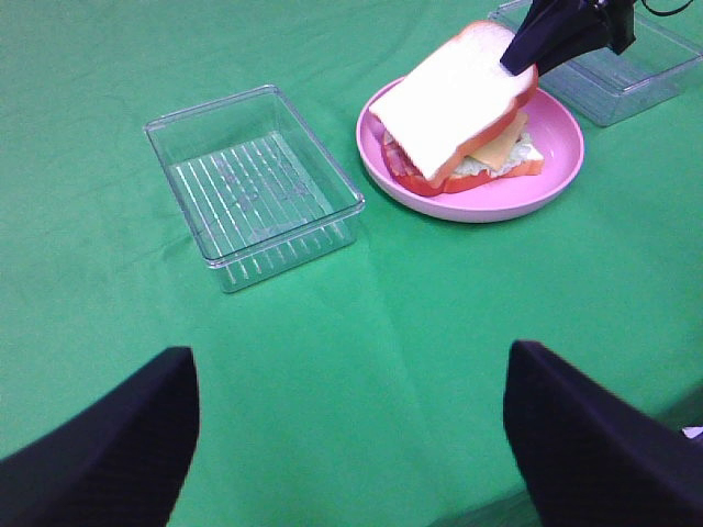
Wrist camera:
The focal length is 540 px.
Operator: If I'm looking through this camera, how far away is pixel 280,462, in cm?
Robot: 34.9 cm.
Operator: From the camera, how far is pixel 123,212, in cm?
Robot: Estimated at 49.5 cm.
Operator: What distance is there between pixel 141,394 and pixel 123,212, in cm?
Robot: Around 43.8 cm, point to point.
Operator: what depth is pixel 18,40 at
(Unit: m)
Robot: About 0.696 m from the camera.
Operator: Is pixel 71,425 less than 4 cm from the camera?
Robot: no
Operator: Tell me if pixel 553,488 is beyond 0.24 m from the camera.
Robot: no
